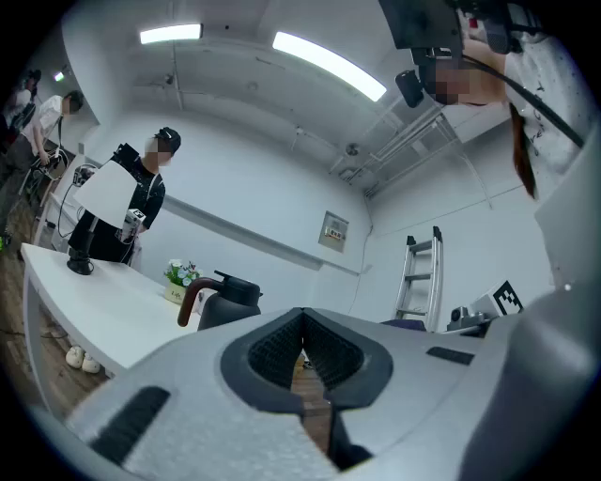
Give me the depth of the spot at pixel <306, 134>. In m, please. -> 1.88 meters
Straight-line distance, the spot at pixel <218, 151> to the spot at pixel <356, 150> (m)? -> 2.06 meters
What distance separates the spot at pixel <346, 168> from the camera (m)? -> 2.41 meters
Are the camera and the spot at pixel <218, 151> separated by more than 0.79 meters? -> yes
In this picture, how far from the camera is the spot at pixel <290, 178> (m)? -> 2.13 meters
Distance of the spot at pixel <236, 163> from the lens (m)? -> 1.84 meters
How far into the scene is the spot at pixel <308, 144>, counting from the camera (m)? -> 2.15 meters
